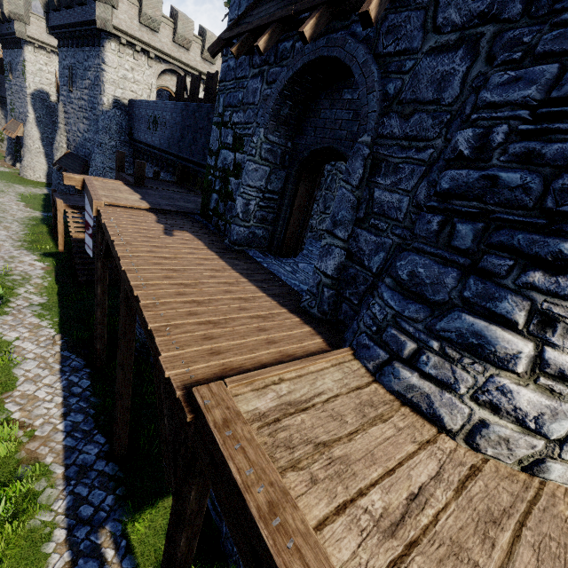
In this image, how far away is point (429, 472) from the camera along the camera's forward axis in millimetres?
2520

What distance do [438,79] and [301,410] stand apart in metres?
4.29

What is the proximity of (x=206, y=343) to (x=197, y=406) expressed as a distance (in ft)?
3.73

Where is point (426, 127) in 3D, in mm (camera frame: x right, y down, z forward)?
(1858, -2044, 3705)

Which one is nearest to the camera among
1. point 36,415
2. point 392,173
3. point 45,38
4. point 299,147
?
point 392,173

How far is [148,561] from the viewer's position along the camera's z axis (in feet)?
19.6

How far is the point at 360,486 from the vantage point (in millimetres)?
2242

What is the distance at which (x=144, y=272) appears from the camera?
5.00 m

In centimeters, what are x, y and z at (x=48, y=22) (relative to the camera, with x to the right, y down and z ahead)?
(-1937, -2148, 2334)

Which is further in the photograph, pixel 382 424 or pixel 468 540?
pixel 382 424

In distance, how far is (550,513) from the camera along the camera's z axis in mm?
2455

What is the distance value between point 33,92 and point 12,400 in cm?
3884

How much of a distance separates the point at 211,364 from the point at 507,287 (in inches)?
129

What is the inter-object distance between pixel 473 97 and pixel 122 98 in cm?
2556

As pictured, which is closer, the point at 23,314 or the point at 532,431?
the point at 532,431

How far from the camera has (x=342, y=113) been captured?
5836 millimetres

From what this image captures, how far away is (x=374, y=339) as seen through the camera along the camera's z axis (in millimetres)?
3889

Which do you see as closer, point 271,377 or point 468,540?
point 468,540

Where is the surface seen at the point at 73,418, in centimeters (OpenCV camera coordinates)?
(-618, 394, 832)

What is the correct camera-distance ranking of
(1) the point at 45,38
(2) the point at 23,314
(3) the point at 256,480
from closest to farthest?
1. (3) the point at 256,480
2. (2) the point at 23,314
3. (1) the point at 45,38

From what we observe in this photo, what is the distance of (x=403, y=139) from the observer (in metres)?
3.96

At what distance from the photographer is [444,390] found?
308cm

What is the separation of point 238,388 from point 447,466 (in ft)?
6.86
